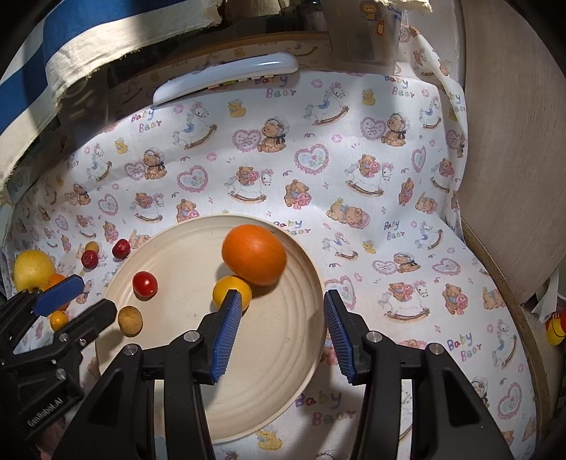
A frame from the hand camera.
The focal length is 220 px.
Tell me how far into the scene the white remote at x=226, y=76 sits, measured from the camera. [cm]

14.1 centimetres

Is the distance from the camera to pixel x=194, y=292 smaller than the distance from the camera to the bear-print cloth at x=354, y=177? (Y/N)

Y

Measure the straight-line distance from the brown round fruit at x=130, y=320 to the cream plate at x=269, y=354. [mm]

116 millimetres

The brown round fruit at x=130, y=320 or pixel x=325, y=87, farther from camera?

pixel x=325, y=87

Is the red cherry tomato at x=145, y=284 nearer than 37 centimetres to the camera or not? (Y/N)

Y

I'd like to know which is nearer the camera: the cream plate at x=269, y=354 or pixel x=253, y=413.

pixel x=253, y=413

